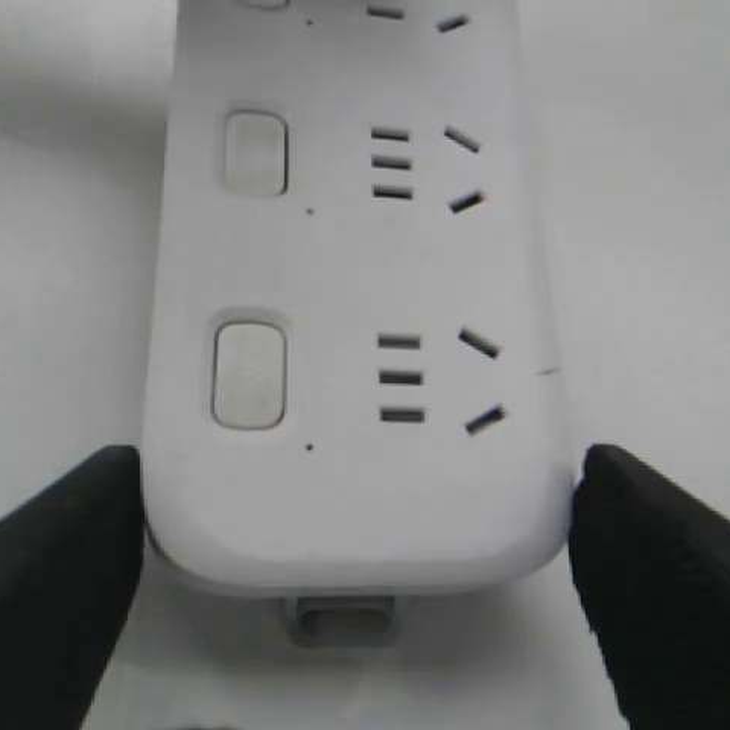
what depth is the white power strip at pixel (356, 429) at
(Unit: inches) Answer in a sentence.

Relative to the camera, the white power strip at pixel (356, 429) sits at a depth of 4.2 inches.

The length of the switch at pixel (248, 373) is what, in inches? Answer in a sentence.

Taking its longest dimension, the switch at pixel (248, 373) measures about 0.6 inches.

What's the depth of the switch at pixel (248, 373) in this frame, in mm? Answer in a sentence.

The range from the camera to the switch at pixel (248, 373) is 108 millimeters.

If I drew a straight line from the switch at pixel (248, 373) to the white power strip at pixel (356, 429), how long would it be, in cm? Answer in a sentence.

The switch at pixel (248, 373) and the white power strip at pixel (356, 429) are 1.8 centimeters apart.

